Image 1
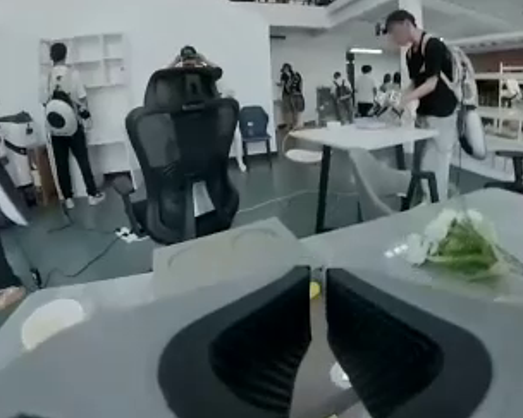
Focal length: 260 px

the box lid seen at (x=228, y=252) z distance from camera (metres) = 0.5
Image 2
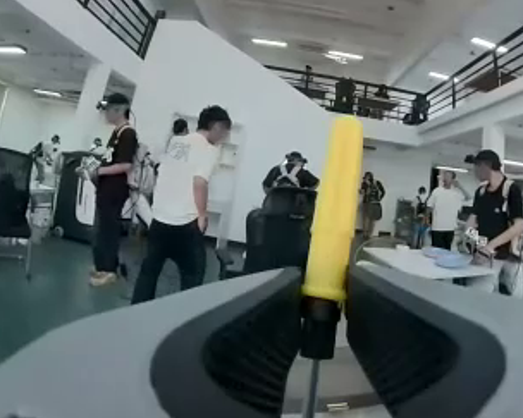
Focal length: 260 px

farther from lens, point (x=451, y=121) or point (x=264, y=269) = point (x=451, y=121)
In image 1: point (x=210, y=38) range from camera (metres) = 3.0
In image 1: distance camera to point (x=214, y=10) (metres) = 2.9
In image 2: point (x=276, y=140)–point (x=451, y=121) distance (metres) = 3.3
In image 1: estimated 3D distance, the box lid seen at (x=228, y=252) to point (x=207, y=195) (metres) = 0.9
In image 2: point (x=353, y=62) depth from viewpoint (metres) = 7.8
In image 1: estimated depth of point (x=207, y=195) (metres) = 1.3
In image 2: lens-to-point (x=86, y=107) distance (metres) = 3.3
